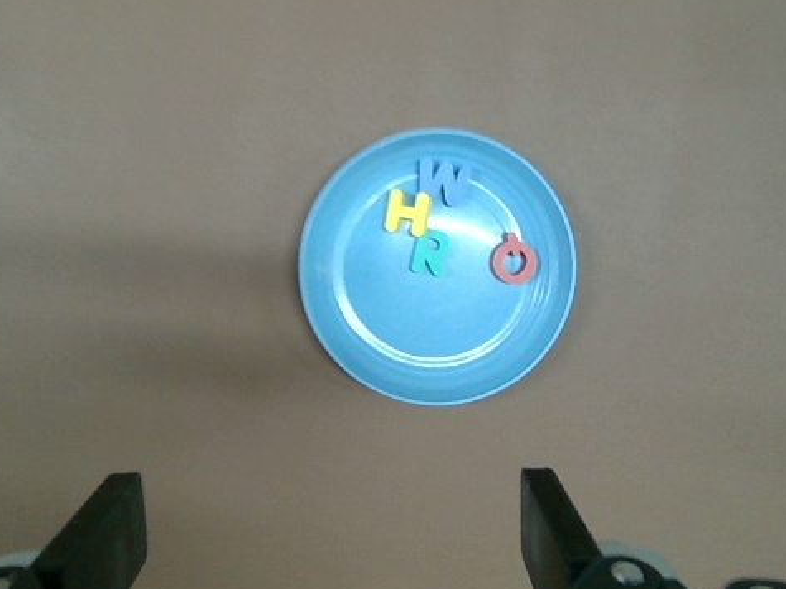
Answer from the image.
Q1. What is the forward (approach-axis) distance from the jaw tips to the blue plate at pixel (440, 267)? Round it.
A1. 31 centimeters

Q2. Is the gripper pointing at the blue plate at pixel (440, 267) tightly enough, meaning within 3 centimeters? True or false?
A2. false

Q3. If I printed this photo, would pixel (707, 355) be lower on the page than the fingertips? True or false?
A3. false

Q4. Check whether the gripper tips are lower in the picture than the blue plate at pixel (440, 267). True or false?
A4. true

